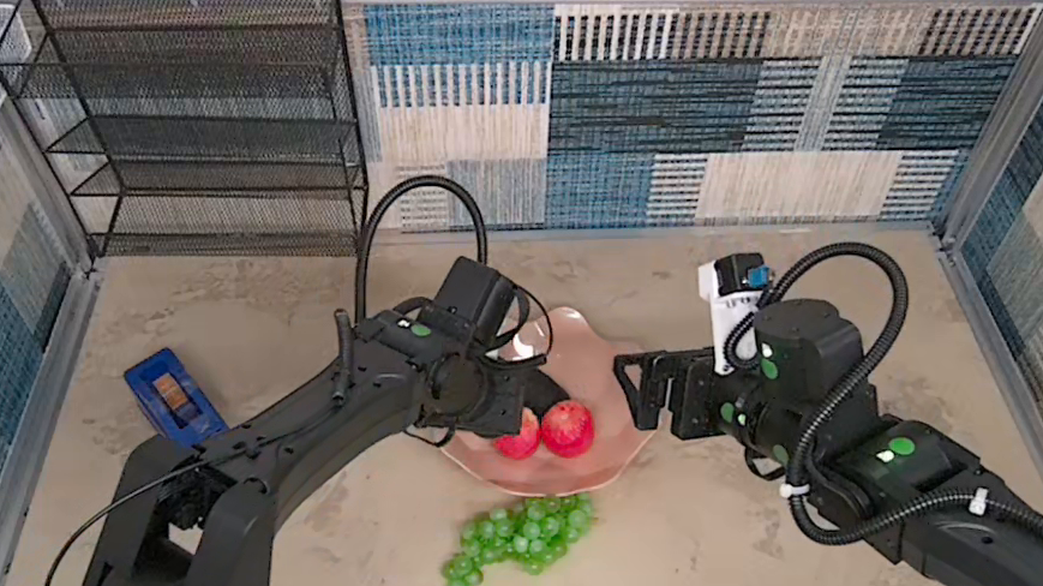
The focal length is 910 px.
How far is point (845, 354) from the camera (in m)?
0.596
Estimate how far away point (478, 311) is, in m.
0.748
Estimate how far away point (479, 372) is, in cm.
79.9
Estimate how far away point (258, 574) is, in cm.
52.4
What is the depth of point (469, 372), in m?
0.723
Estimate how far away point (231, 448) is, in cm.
54.1
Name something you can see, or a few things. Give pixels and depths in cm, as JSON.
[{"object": "green grape bunch", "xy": [529, 533], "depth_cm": 90.0}]
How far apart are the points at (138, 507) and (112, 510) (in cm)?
1.8
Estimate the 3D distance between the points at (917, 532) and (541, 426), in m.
0.480
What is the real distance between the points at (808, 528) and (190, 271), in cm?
87.7
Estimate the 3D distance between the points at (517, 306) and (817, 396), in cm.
26.8
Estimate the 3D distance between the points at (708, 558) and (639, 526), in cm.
7.7
